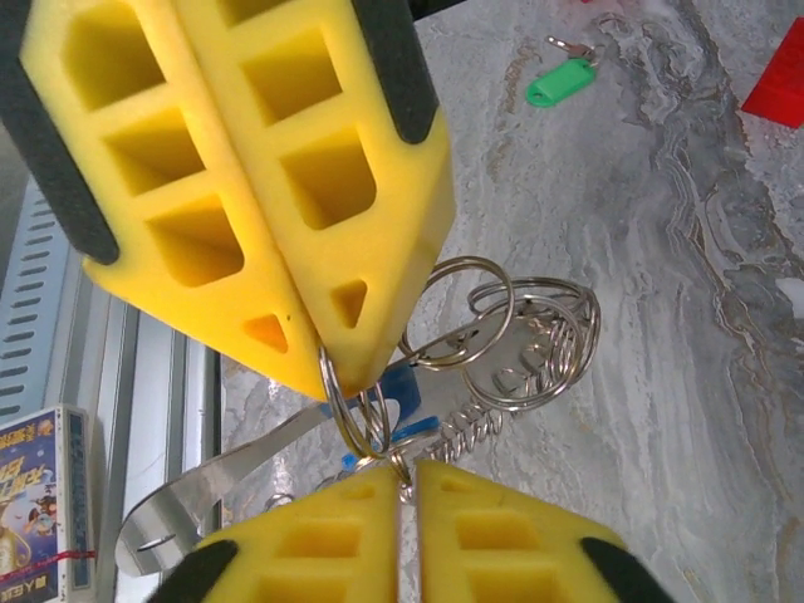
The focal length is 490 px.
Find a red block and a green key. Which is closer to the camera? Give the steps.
Red block: pixel (776, 97), depth ≈ 27.0 cm
Green key: pixel (573, 74), depth ≈ 31.0 cm
Compare the depths: 27.0 < 31.0
Closer to the camera: red block
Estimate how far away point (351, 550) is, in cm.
7.2
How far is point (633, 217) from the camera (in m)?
0.265
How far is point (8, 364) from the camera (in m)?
0.271
